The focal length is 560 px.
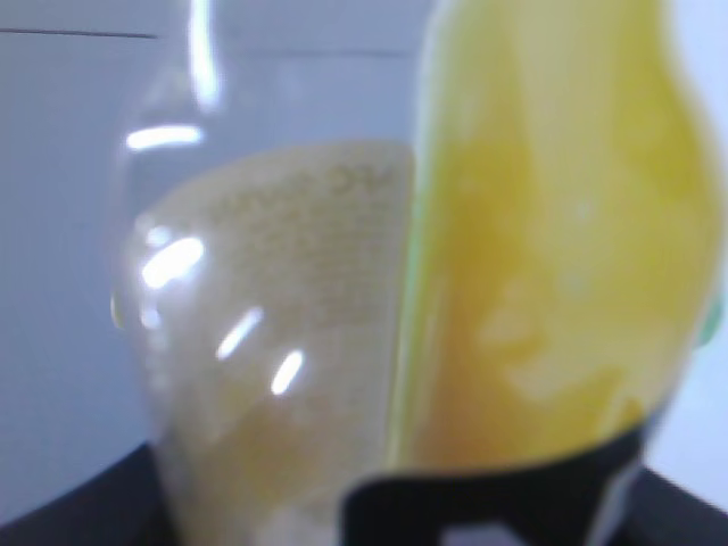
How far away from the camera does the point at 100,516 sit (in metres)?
0.066

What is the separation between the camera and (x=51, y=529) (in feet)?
0.205

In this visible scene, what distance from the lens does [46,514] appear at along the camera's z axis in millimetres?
67

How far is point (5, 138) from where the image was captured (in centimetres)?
26.9

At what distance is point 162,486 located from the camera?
74 mm

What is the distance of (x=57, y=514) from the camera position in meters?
0.066
